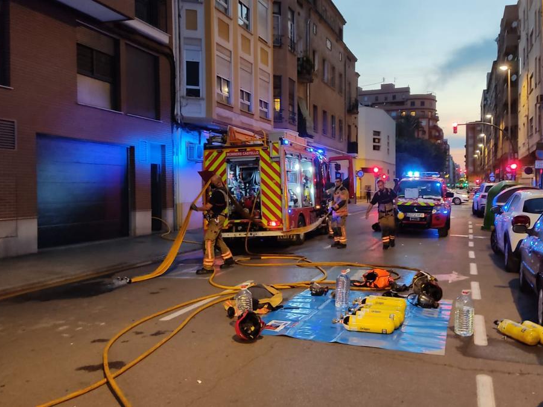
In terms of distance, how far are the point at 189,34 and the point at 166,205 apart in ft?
22.3

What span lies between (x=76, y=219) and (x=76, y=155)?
1897 millimetres

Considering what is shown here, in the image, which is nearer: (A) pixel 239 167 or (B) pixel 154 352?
(B) pixel 154 352

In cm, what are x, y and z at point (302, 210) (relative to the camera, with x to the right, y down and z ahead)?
(91, 21, 1416)

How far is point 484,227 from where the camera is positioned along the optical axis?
17.8 metres

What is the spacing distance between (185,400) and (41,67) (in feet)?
38.3

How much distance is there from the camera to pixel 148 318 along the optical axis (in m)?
6.38

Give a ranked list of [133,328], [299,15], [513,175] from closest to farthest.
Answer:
[133,328] → [299,15] → [513,175]

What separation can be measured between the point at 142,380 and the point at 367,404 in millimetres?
2005

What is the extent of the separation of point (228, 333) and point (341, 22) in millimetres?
40693

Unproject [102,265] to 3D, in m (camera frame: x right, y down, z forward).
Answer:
(-3.72, 1.37, 10.87)

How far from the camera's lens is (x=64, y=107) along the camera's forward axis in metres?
13.6

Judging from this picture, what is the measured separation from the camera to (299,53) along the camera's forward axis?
1189 inches

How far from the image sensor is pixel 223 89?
2060cm

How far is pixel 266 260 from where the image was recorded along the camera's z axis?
1144cm

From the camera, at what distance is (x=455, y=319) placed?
18.2ft

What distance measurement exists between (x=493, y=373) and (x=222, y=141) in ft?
33.3

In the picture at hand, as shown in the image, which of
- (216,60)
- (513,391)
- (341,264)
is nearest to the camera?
(513,391)

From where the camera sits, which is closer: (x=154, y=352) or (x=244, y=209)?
(x=154, y=352)

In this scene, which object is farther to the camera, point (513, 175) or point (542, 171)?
point (513, 175)

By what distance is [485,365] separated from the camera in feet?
14.9

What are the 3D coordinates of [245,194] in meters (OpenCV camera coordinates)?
(-0.72, -0.25, 13.76)

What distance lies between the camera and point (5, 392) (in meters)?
4.22
